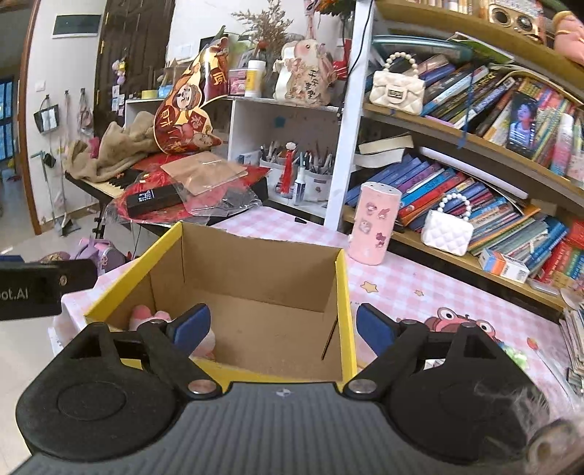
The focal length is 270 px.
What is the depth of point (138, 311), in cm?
27.3
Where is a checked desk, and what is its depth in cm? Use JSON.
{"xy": [402, 285], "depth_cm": 51.8}
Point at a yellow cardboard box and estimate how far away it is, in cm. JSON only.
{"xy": [251, 292], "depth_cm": 42.1}
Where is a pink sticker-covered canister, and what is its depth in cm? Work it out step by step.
Position in the image: (372, 223)
Endpoints: (354, 219), (393, 229)
Size in pixels = √((393 − 354)² + (229 − 219)²) = 40 px
Physical size ≈ 8.5 cm
Distance = focal length × physical size / size in pixels = 270 × 8.5 / 40 = 57.4 cm
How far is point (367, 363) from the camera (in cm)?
33.9
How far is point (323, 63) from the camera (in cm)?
58.6
